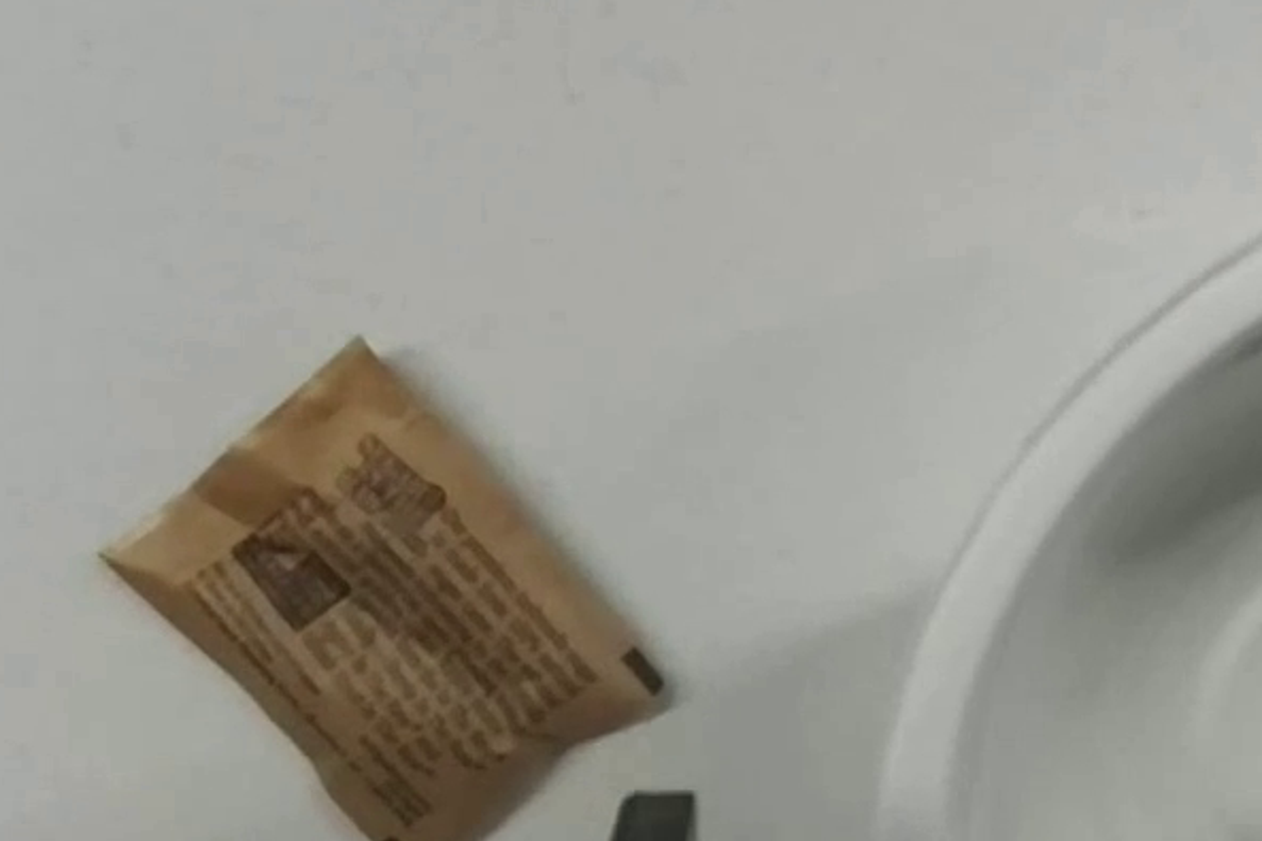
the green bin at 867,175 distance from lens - not in the image
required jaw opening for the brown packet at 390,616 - 6 centimetres
